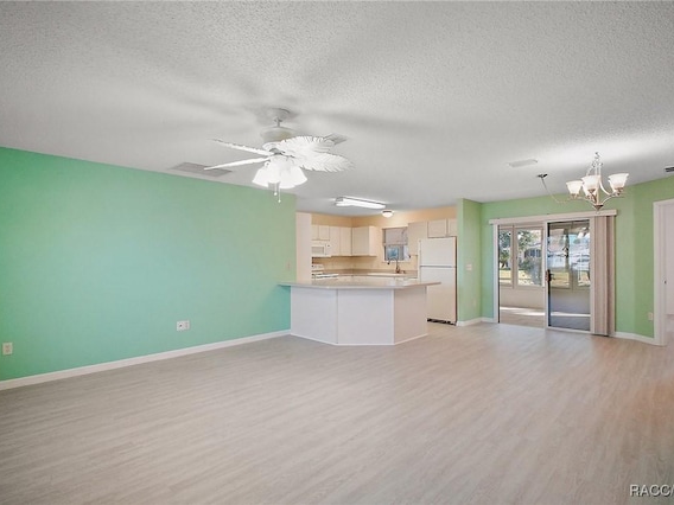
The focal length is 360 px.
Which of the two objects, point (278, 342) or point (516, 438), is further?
point (278, 342)

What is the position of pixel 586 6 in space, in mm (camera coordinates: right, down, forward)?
(1150, -1133, 1647)

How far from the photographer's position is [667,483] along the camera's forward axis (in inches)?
80.8

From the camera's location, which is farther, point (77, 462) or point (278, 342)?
point (278, 342)

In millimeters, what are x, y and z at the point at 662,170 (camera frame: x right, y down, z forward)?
(4245, -1075, 4661)

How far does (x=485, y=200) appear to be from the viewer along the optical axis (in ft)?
23.7

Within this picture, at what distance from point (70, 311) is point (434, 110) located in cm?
435

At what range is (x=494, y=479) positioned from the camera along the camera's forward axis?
2.09 m

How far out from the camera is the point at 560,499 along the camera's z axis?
1.91 metres

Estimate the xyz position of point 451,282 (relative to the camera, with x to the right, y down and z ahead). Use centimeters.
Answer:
(230, 61, 721)

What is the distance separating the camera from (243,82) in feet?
7.66

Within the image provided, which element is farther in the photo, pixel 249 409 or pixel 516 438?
pixel 249 409

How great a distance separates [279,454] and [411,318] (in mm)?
3774

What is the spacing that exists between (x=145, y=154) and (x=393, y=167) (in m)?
2.89

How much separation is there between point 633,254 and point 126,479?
7.03 meters

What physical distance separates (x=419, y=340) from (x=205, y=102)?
15.0 ft

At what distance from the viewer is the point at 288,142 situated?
255cm

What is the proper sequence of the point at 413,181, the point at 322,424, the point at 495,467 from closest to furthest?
the point at 495,467 → the point at 322,424 → the point at 413,181

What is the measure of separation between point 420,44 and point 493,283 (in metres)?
6.30

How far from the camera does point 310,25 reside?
5.85ft

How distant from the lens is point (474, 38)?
6.17 feet

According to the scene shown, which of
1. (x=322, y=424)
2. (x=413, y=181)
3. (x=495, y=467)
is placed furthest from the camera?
(x=413, y=181)

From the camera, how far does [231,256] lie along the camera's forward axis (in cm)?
551
